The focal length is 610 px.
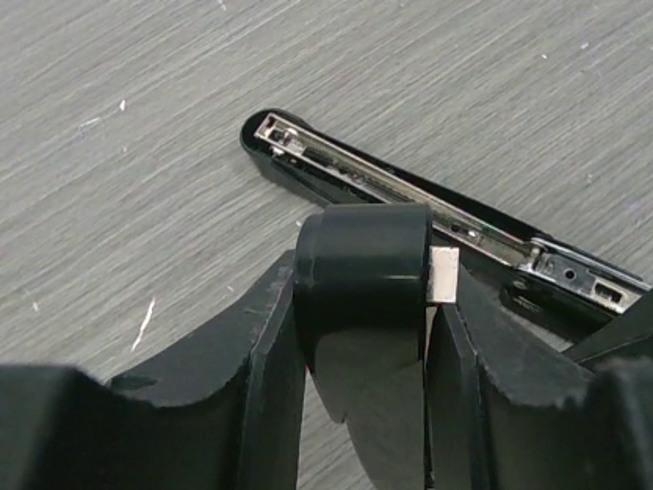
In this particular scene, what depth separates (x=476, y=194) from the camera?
28.3 centimetres

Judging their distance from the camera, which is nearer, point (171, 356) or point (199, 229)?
point (171, 356)

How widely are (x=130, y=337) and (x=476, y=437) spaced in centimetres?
24.4

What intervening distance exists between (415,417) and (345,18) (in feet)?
0.81

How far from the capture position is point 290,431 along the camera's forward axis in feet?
0.36

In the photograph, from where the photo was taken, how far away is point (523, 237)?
0.808 feet

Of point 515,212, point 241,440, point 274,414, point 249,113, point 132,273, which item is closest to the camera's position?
point 241,440

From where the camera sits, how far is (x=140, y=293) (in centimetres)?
29.5

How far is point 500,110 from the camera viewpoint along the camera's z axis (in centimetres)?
29.6

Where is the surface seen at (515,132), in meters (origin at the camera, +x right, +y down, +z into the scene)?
(0.093, -0.055, 0.291)

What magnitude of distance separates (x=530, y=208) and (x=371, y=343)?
0.18 m

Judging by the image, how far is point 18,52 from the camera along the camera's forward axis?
36.0cm

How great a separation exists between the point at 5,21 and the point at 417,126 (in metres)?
0.26

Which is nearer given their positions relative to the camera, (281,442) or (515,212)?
(281,442)

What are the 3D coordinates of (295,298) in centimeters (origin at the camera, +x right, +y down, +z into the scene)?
(-0.6, 1.0, 11.7)

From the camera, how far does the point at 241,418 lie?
70 mm

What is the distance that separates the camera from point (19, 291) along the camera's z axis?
1.002 feet

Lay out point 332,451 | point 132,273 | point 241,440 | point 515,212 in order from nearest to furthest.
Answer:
point 241,440 < point 332,451 < point 515,212 < point 132,273

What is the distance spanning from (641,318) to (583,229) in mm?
133

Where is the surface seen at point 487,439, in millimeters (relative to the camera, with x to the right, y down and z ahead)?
(17, 20, 64)

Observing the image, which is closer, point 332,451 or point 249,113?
point 332,451

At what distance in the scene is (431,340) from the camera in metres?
0.11

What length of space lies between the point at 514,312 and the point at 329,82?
150mm
